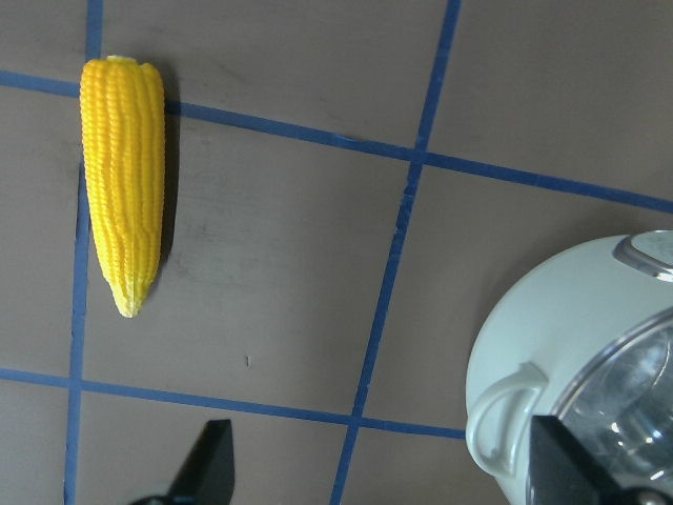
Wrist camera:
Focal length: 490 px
With the lid at (615,407) as reference, answer right or left: where is the corn at (120,89) in the image?
=> Left
In the direction the gripper is pointing, would moving 3 inches take the fingertips beyond the corn at (120,89)? Yes or no?
=> No
In screen terms, is the corn at (120,89) up or down from the lid at (615,407)?
=> Up
